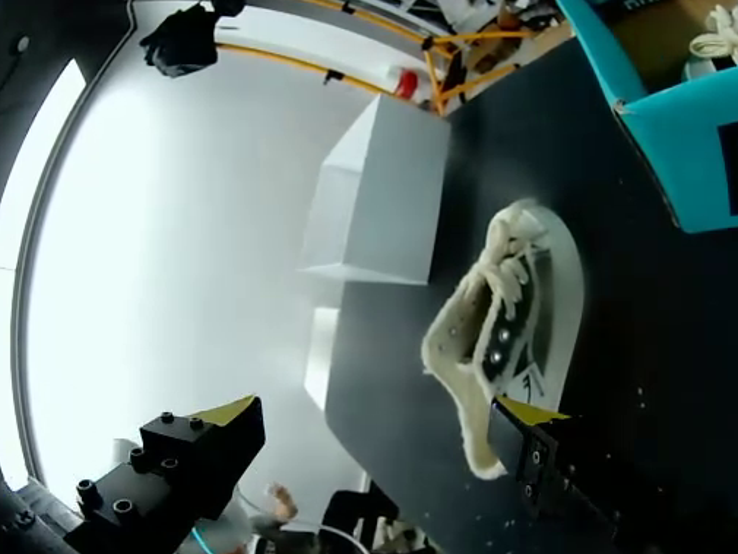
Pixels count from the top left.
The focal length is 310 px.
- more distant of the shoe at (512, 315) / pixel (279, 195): pixel (279, 195)
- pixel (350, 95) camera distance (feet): 6
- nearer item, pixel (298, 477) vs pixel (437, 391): pixel (437, 391)
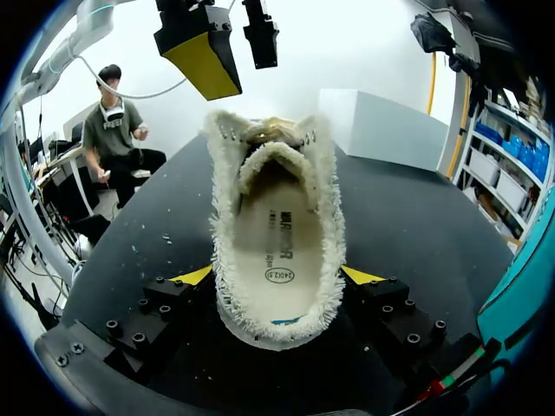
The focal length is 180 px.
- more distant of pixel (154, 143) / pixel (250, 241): pixel (154, 143)
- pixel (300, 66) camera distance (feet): 4
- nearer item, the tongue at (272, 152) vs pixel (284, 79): tongue at (272, 152)
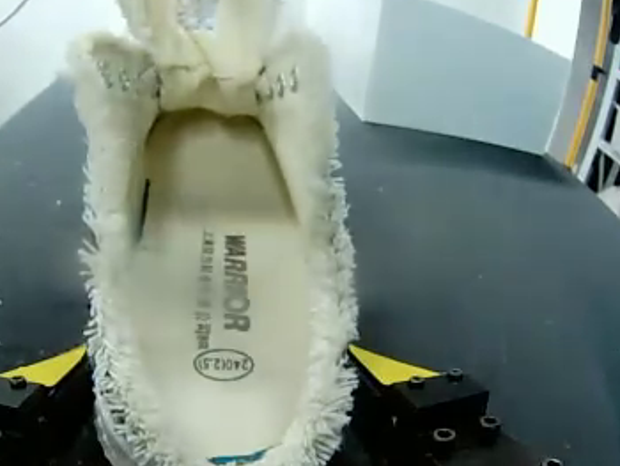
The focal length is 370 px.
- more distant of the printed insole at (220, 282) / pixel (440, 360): pixel (440, 360)
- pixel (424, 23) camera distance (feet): 1
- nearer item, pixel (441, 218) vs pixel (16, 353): pixel (16, 353)
